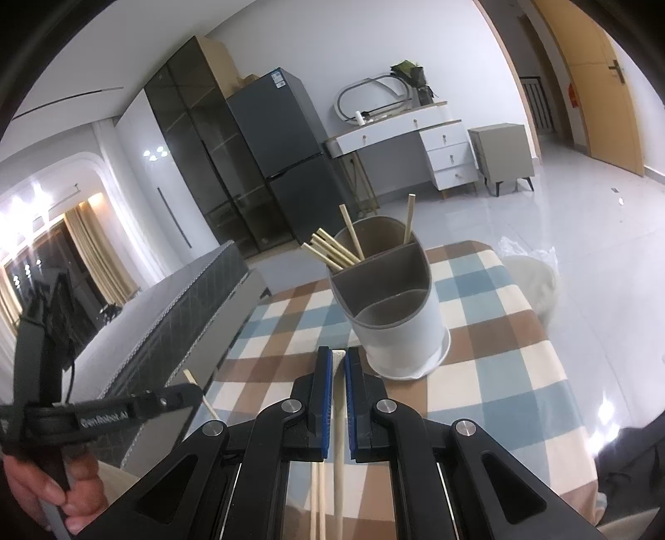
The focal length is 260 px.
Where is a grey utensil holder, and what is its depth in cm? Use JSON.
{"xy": [402, 327], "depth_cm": 24.5}
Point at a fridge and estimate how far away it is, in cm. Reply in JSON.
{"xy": [273, 111], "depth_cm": 144.0}
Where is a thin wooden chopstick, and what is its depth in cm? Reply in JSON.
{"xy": [412, 197], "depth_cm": 25.0}
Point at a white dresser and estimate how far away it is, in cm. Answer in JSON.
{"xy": [447, 145], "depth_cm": 146.9}
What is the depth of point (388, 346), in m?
0.262
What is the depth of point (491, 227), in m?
1.165
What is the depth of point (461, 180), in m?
1.591
